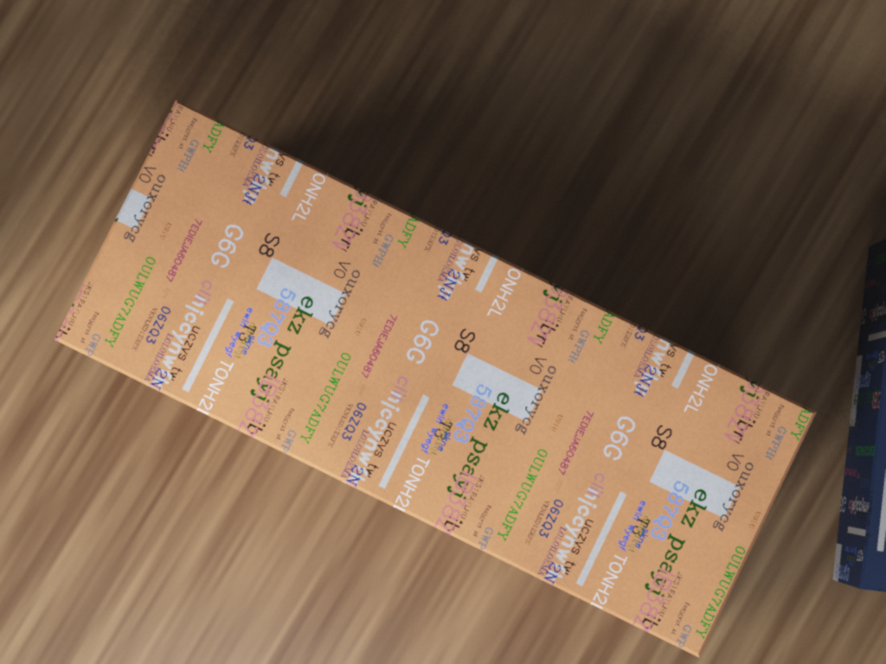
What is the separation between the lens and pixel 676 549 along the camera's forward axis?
0.424 metres

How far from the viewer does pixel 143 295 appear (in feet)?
1.403

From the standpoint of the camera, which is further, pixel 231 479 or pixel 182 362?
pixel 231 479

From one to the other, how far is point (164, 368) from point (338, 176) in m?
0.122

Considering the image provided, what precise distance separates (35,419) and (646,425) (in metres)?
0.197

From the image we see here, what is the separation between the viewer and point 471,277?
42.8 centimetres

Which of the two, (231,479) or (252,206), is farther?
(231,479)

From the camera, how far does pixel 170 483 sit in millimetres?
522

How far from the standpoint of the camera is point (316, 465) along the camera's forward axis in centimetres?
42.5

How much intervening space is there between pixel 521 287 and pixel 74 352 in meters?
0.162

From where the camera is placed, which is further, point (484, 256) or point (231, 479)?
point (231, 479)

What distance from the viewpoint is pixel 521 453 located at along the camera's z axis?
0.425 m

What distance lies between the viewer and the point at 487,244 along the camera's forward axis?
0.527 meters

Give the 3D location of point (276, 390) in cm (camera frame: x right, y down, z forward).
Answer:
(-4.1, 1.4, 42.6)

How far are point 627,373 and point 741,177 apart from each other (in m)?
0.125

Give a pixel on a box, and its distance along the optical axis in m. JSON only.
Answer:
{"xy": [437, 377], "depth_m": 0.427}

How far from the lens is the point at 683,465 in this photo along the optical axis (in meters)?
0.425

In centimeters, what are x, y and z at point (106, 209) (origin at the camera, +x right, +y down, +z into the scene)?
(-10.1, -3.7, 52.7)
